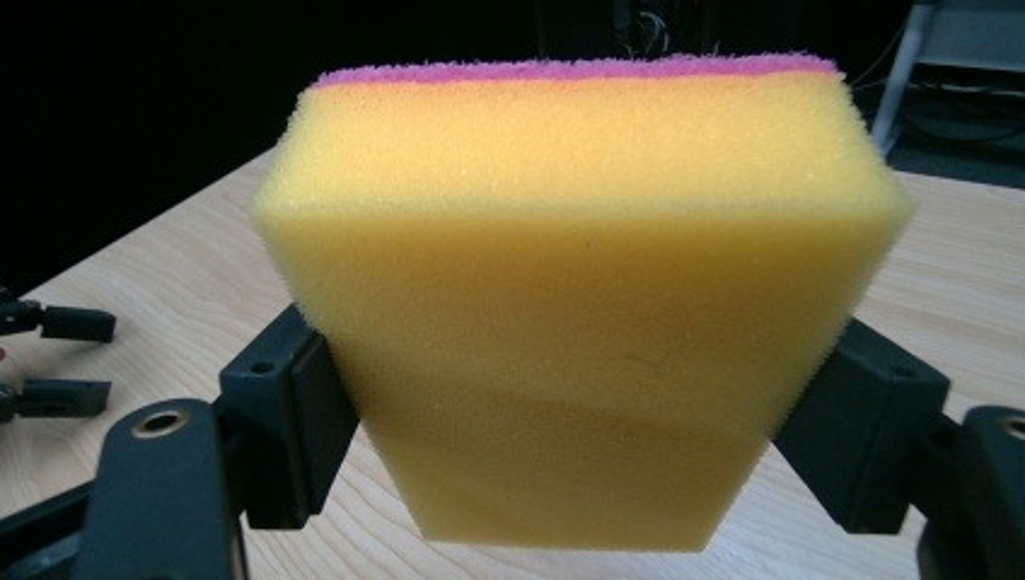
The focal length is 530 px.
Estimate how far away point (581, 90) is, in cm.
5.5
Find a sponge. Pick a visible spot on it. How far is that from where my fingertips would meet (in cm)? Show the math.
Where the fingertips would meet: pixel (553, 320), depth ≈ 11.2 cm
Sponge: pixel (581, 238), depth ≈ 4.7 cm
Ahead = object depth - fingertip depth = 4.7 - 11.2 = -6.5 cm
Right of the fingertips ≈ -0.3 cm
Down from the fingertips ≈ -1.1 cm
Straight-line distance = sqrt(ahead^2 + right^2 + down^2) = sqrt((-6.5)^2 + (-0.3)^2 + (-1.1)^2) = 6.6 cm
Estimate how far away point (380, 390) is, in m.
0.071
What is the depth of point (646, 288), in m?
0.051
